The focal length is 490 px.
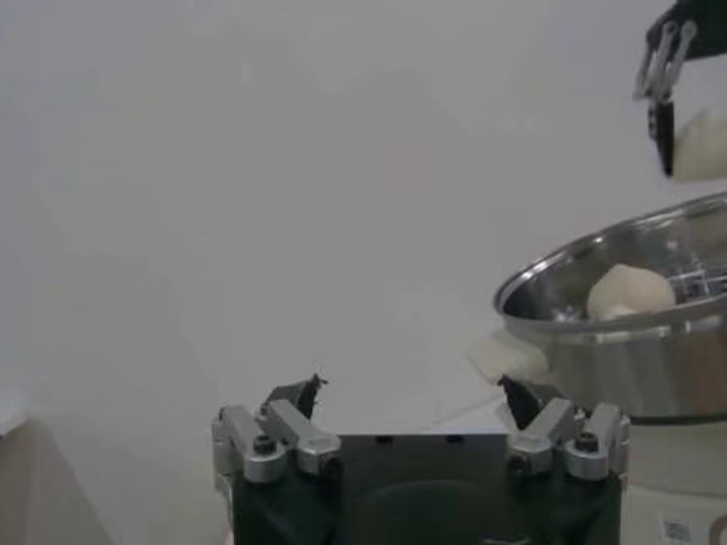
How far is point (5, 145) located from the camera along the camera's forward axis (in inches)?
25.81

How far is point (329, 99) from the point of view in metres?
0.67

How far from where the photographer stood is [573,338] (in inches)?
12.57

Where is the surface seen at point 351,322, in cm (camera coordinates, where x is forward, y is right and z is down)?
(71.4, -1.6, 7.2)

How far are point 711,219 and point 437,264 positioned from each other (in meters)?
0.34

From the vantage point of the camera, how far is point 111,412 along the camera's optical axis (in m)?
0.72

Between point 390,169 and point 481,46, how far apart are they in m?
0.21

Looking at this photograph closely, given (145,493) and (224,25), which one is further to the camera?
(145,493)

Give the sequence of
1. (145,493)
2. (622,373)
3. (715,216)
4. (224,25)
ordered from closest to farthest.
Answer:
(622,373)
(715,216)
(224,25)
(145,493)

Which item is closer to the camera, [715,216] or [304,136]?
[715,216]

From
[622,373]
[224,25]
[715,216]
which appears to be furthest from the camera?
[224,25]

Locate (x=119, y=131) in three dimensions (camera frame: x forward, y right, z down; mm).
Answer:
(660, -324, -188)

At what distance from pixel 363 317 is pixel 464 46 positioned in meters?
0.40

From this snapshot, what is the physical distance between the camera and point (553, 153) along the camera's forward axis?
688 mm

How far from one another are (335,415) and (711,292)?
51.2cm

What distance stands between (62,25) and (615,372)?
745 millimetres

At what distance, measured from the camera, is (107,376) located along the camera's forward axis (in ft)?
2.33

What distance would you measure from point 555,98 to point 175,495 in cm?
80.9

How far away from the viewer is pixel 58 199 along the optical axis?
66.9 cm

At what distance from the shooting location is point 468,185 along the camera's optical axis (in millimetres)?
691

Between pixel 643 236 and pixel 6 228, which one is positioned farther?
pixel 6 228

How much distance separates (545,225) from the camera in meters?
0.70

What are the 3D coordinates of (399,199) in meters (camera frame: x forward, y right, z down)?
(0.691, 0.051, -0.104)
